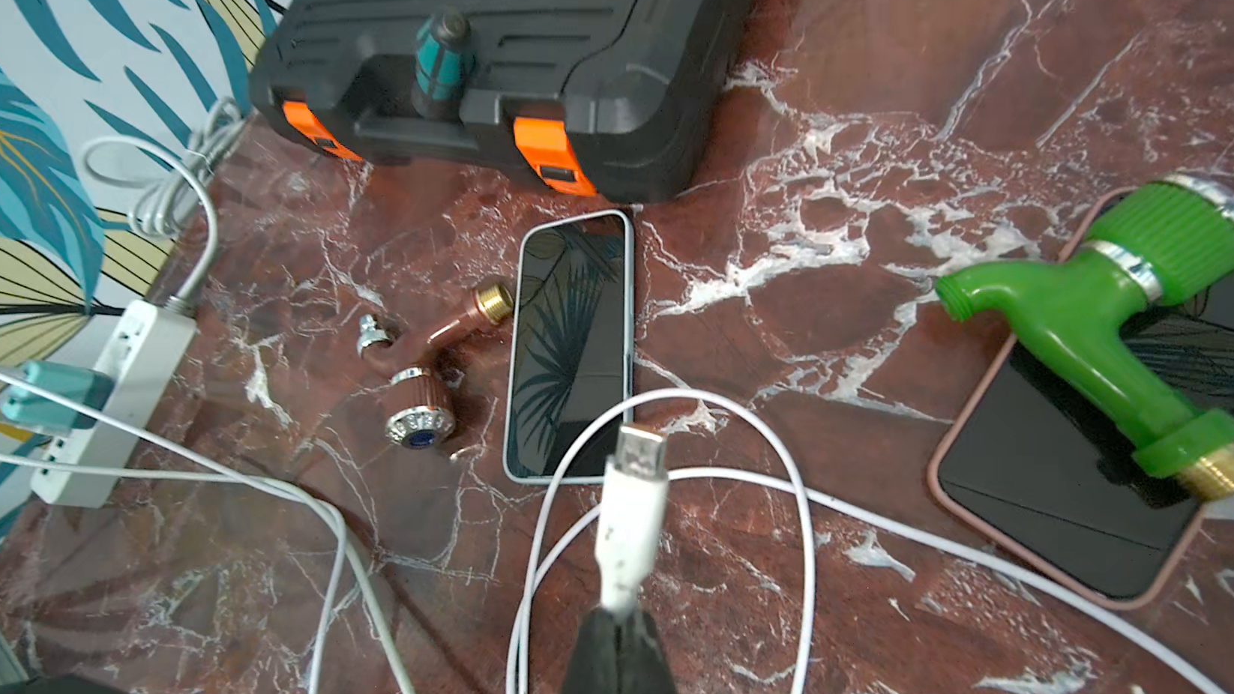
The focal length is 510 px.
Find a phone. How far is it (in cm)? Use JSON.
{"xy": [573, 351], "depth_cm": 28.9}
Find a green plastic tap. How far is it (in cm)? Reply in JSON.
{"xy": [1106, 342], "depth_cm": 18.4}
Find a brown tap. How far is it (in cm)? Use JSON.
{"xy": [424, 393], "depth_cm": 28.9}
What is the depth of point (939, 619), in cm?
20.0
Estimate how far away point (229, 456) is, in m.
0.379
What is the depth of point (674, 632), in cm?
23.2
